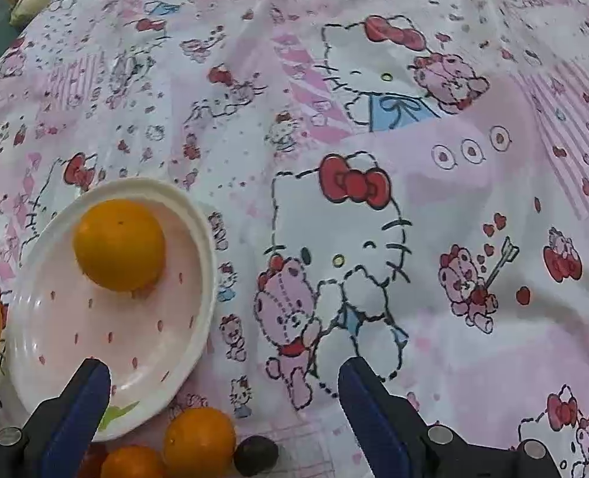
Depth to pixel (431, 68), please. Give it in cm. 23.4 centimeters
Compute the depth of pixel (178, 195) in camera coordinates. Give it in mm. 240 millimeters
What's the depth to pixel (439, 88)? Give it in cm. 22.6 centimeters
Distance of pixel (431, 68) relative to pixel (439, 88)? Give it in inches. 0.8 inches
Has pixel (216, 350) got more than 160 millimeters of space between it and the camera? Yep
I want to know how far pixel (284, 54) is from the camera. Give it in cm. 28.9 centimeters
